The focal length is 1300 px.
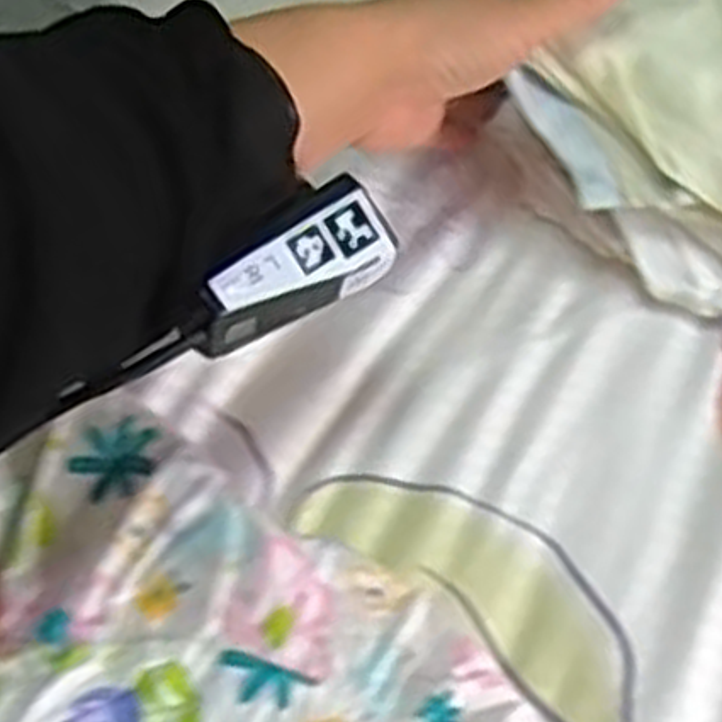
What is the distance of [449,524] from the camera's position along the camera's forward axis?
0.500 metres

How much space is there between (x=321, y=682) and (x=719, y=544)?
0.160 meters

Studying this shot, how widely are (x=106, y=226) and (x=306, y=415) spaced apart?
0.664ft

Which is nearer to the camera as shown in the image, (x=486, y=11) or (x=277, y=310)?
(x=277, y=310)

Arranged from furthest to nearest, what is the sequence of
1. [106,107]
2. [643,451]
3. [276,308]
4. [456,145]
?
1. [456,145]
2. [643,451]
3. [276,308]
4. [106,107]

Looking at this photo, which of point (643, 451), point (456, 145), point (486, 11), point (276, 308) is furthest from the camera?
point (456, 145)

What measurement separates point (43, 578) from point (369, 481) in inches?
5.02

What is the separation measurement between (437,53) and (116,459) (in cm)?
18.3

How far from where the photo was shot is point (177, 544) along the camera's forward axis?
461 millimetres

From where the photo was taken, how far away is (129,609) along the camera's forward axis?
1.485 ft

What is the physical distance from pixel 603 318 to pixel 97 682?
0.247m

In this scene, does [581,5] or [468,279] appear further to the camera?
[468,279]

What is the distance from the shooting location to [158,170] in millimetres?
356

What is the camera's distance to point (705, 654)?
0.464m

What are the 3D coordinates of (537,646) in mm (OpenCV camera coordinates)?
(65, 104, 476)

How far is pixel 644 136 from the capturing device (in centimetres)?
49.1

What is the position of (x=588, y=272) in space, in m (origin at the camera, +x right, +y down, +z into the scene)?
(0.098, -0.038, 0.553)

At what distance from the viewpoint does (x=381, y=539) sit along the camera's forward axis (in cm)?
50.2

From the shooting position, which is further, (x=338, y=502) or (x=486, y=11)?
(x=338, y=502)

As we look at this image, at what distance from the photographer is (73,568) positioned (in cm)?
45.8

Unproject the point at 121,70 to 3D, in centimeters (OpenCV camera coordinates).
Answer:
(-6.5, -7.9, 35.8)

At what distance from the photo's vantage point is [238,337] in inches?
16.14

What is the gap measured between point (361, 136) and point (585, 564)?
0.181 metres
